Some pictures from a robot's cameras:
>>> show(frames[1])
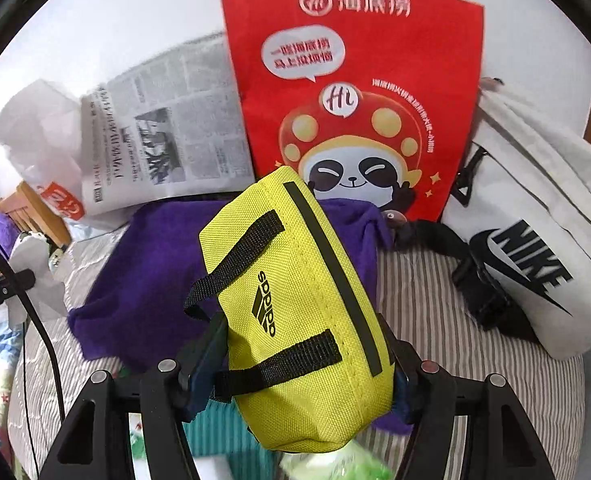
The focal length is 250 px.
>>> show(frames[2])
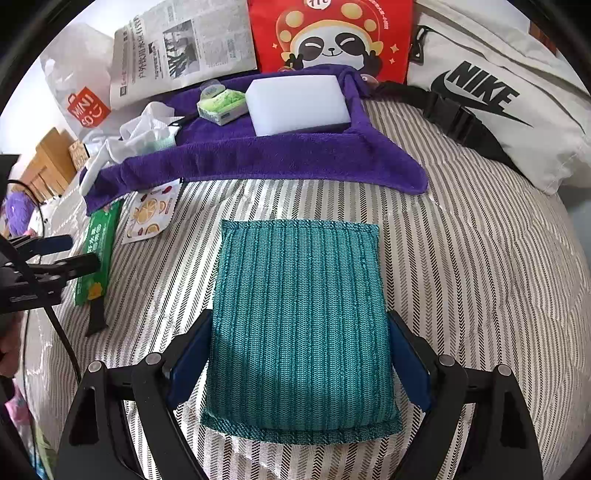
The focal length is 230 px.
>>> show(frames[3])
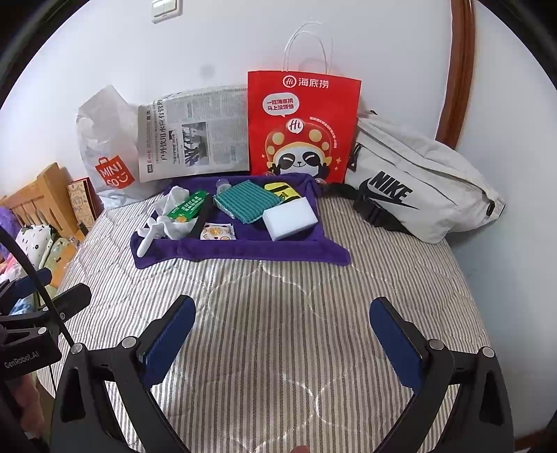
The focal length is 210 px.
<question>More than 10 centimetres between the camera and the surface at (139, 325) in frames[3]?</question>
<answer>yes</answer>
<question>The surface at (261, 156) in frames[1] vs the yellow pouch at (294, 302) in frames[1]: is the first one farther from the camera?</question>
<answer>yes</answer>
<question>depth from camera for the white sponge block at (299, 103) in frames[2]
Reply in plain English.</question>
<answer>From where the picture was taken, the white sponge block at (299, 103) in frames[2] is about 15.5 centimetres away.</answer>
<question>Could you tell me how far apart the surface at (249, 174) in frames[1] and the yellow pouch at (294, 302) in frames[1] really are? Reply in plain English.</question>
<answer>The Euclidean distance from the surface at (249, 174) in frames[1] to the yellow pouch at (294, 302) in frames[1] measures 23.0 centimetres.</answer>
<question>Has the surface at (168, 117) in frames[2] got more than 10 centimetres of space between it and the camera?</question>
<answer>yes</answer>
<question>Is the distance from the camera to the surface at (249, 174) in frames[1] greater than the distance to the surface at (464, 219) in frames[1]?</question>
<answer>yes</answer>
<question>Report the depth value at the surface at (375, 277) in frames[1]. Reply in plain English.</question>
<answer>The range from the camera to the surface at (375, 277) in frames[1] is 21.9 centimetres.</answer>
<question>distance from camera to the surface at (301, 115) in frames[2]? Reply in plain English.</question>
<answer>The estimated depth of the surface at (301, 115) in frames[2] from the camera is 15.5 centimetres.</answer>
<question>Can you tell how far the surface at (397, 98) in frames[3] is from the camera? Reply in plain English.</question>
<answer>Seen from the camera, the surface at (397, 98) in frames[3] lies at a depth of 42.6 centimetres.</answer>
